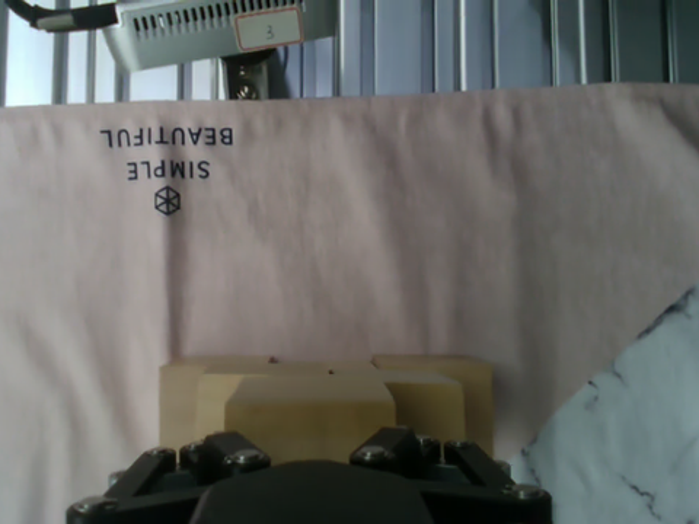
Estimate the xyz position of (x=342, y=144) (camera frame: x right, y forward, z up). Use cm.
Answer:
(-0.4, 42.5, 7.6)

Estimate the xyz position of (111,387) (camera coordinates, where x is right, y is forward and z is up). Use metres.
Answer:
(-0.149, 0.407, -0.079)

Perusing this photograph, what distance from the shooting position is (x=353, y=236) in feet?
1.388

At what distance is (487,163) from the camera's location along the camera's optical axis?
0.431 meters

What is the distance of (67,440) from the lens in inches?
15.91

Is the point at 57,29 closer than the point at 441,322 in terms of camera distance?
Yes

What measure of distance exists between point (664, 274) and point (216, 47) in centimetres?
32.9

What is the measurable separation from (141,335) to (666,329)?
1.096 ft

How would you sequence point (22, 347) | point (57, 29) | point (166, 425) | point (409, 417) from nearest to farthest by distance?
point (57, 29)
point (409, 417)
point (166, 425)
point (22, 347)

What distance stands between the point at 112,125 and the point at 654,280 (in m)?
0.361

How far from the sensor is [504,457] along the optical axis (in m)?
0.420

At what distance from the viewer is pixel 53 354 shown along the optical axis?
407 millimetres

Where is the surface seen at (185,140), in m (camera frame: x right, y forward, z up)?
(-0.105, 0.417, 0.078)

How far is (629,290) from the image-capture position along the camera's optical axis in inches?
17.04

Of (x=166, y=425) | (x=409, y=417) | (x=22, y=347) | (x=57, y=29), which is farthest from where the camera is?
(x=22, y=347)

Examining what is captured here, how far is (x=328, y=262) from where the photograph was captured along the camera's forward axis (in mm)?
421

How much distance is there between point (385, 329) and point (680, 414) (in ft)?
0.639

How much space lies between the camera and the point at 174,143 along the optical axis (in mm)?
415

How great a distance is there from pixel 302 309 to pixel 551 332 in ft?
0.525

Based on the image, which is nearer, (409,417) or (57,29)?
(57,29)

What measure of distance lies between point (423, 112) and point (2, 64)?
275mm

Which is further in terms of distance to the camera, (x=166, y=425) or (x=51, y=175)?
(x=51, y=175)

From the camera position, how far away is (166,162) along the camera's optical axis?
41.2 cm
